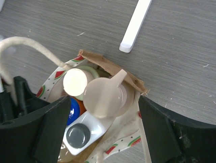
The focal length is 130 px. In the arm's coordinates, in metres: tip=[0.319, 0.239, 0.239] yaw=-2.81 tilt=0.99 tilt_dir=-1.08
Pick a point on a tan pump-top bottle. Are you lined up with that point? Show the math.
Tan pump-top bottle: at (102, 93)
Going straight down, the gripper lands at: (106, 98)
Gap right in the image ~ -0.003 m
Gap up in the image ~ 0.005 m
Image right, in the arm's axes = (cos(yaw), sin(yaw)) = (cos(-2.81), sin(-2.81)) = (-0.946, -0.326)
Image up, in the arm's axes = (-sin(yaw), cos(yaw)) = (0.326, -0.946)
Move = gap right * image right + gap up * image up = -0.003 * (-0.946, -0.326) + 0.005 * (0.326, -0.946) = (0.004, -0.004) m
Goal = tip + move = (0.319, 0.239) + (0.004, -0.004) = (0.323, 0.235) m
Length of the move = sqrt(0.004**2 + (-0.004)**2) = 0.006 m
Lined up (within 0.02 m)? 0.006 < 0.02, so yes
